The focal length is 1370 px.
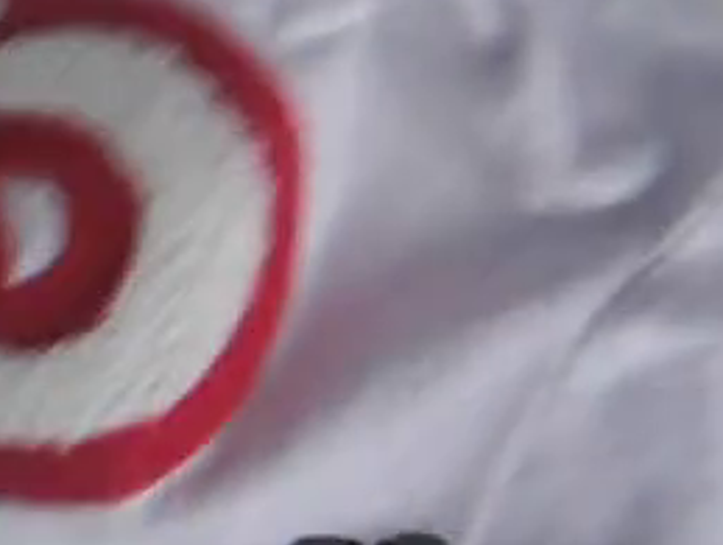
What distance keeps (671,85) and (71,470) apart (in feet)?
0.343

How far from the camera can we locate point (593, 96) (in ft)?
0.643

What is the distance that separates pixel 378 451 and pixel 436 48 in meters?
0.059

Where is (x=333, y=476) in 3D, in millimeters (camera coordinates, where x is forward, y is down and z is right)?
(204, 30, -4)

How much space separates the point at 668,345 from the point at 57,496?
0.307 feet

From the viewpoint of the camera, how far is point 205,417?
0.676 feet

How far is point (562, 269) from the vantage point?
198 mm

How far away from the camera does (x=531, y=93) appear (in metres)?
0.197

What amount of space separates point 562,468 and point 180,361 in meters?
0.059

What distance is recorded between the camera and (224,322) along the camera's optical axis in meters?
0.204

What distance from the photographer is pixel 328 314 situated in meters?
0.204

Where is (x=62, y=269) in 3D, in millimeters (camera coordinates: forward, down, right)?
(204, 0, -44)

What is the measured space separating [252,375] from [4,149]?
0.163ft

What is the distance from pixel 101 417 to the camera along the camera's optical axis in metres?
0.206

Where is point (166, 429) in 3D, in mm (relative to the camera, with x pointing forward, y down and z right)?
(206, 23, -29)

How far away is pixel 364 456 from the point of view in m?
0.203

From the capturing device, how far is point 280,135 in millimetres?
200
